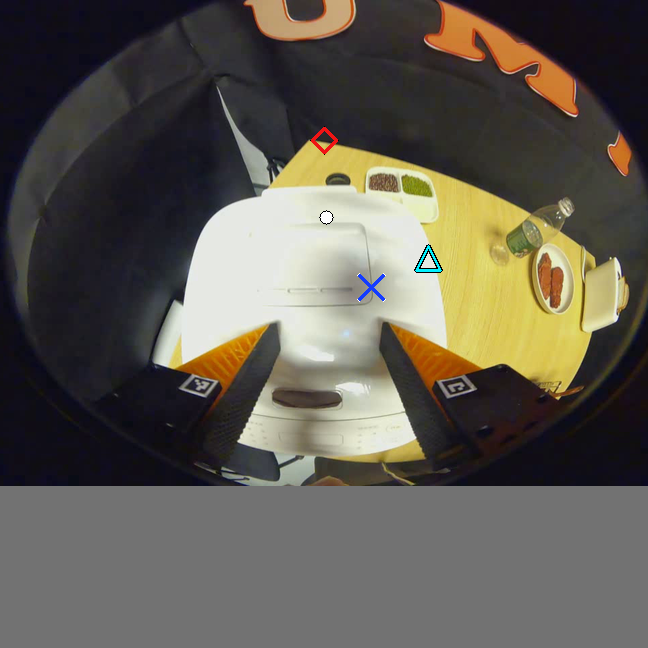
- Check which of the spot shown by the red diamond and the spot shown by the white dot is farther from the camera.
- The spot shown by the red diamond.
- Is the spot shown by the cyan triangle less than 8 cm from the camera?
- No.
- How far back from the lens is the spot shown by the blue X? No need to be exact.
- 16 cm.
